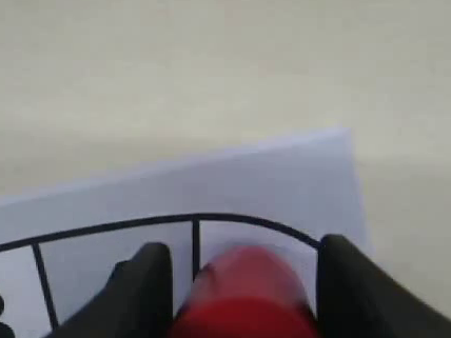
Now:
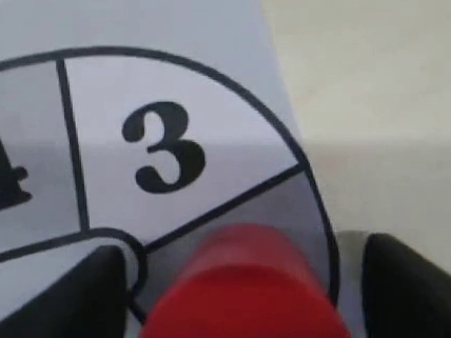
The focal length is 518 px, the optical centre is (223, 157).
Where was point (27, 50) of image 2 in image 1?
[169, 207]
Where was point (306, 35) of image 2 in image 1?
[397, 224]
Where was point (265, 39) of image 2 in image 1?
[363, 223]
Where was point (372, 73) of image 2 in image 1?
[448, 263]
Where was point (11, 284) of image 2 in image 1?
out of view
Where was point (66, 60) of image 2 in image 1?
[200, 220]
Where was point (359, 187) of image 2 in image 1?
out of view
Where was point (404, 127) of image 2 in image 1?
out of view
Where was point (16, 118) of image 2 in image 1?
hidden
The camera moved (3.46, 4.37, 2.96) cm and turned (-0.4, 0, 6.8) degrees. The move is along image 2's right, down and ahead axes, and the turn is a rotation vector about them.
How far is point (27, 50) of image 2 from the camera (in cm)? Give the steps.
Match in image 1: (169, 207)
Lens distortion: small
Without the rotation = (169, 207) rotated by (0.4, 0, -6.8) degrees = (175, 209)
Disparity in y = 209 - 50 = 159 px
Pixels from centre = 209 - 157 = 52 px
Depth = (focal length * move down - pixels from centre * move ahead) / disparity = (518 * 4.37 - 52 * 2.96) / 159 = (2263.66 - 153.92) / 159 = 2109.74 / 159 = 13.3 cm
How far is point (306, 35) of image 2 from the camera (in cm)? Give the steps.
Match in image 1: (397, 224)
Lens distortion: small
Without the rotation = (397, 224) rotated by (0.4, 0, -6.8) degrees = (403, 199)
Disparity in y = 199 - 35 = 164 px
Pixels from centre = 199 - 157 = 42 px
Depth = (focal length * move down - pixels from centre * move ahead) / disparity = (518 * 4.37 - 42 * 2.96) / 164 = (2263.66 - 124.32) / 164 = 2139.34 / 164 = 13.0 cm
